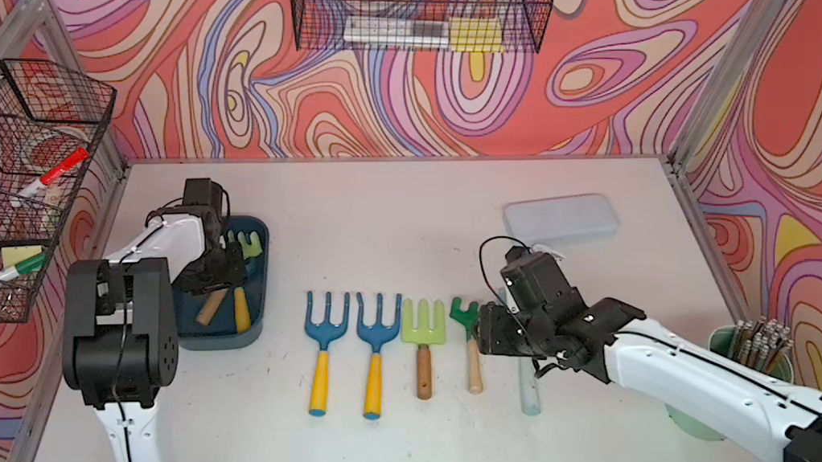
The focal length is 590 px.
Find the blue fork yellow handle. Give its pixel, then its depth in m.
(376, 333), 0.977 m
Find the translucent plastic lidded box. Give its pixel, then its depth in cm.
(555, 218), 110.6 cm
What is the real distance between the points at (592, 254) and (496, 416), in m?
0.367
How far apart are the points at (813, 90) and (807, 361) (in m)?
0.412
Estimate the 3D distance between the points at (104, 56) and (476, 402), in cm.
87.7
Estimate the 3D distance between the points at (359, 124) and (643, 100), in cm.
56.7
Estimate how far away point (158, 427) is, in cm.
58.2
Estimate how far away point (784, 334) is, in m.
0.770
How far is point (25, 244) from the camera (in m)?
0.749
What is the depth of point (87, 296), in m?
0.562
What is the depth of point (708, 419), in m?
0.517
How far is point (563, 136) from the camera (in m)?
1.237
